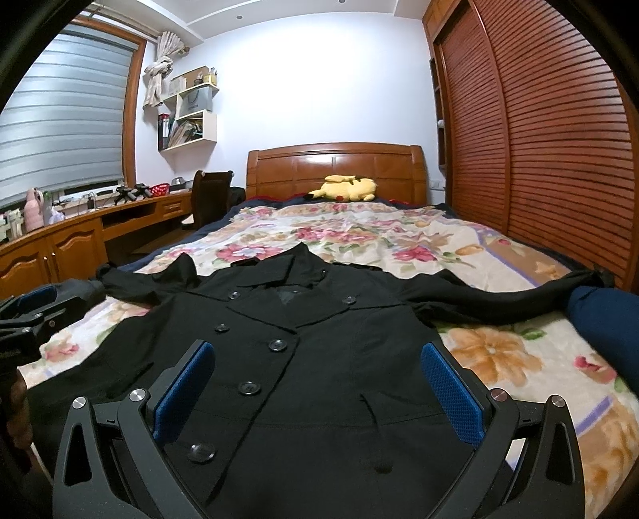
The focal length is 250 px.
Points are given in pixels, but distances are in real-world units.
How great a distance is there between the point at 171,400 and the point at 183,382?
1.1 centimetres

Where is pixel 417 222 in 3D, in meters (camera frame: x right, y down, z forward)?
(0.494, -0.240, 1.120)

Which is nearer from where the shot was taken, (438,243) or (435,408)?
(435,408)

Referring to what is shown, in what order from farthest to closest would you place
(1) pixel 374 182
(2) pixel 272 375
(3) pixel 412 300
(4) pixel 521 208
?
(1) pixel 374 182 → (4) pixel 521 208 → (3) pixel 412 300 → (2) pixel 272 375

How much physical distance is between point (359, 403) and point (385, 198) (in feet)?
5.728

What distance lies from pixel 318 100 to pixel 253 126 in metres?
0.594

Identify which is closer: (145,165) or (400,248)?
(400,248)

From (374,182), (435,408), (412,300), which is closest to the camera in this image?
(435,408)

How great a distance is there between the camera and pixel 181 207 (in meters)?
1.697

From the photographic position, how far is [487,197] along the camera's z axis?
97.6 centimetres

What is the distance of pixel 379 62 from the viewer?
1.485 m

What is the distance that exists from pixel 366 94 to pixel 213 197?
4.752 ft

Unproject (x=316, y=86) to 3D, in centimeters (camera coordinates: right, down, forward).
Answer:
(0.0, -153.3, 164.7)

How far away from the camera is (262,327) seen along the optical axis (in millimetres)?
359

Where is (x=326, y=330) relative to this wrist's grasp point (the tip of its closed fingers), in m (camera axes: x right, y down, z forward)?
(0.014, 0.047, 0.216)

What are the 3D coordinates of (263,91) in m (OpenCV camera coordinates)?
(-0.453, -1.561, 1.702)

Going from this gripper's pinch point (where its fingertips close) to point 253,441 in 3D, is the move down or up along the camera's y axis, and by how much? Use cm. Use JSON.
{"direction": "down", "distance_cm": 9.8}

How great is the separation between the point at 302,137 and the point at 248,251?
1.465 metres

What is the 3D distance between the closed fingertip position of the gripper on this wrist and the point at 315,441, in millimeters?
100

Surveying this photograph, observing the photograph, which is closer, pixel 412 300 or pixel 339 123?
pixel 412 300

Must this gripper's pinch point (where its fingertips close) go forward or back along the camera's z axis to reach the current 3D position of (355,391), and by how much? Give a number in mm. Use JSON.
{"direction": "forward", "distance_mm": 85}

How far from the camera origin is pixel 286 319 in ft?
1.236

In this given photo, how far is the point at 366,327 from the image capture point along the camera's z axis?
0.338 meters

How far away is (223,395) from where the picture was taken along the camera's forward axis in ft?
0.700

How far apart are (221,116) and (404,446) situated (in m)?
2.454

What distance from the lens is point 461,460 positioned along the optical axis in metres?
0.126

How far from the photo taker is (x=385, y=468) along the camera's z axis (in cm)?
12.9
